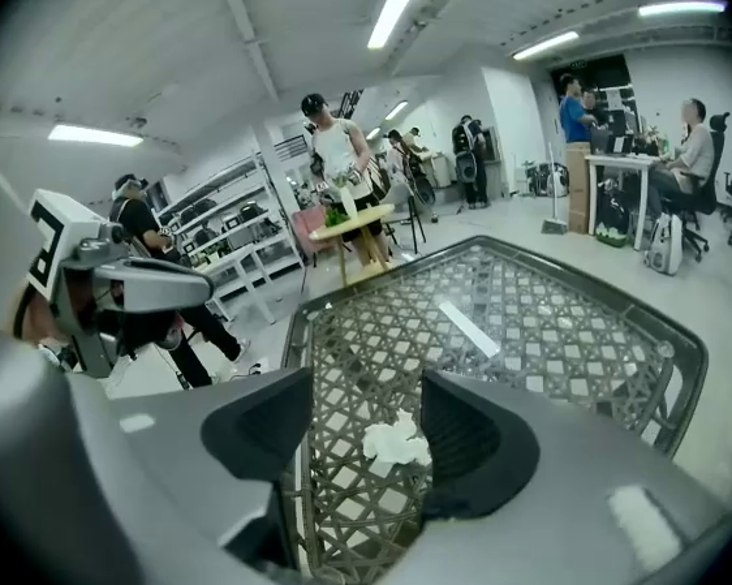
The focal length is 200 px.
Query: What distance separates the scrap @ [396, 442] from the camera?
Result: 19.3 centimetres
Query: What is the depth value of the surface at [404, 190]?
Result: 204.1 centimetres
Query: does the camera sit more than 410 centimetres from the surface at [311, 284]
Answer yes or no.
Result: No
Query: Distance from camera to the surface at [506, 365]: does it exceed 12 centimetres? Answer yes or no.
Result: Yes
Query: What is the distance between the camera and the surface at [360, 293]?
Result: 50.9 centimetres
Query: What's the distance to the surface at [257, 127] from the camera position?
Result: 233.5 centimetres
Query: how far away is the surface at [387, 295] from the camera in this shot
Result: 46.6 centimetres
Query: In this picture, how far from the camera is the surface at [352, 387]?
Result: 28.9 centimetres
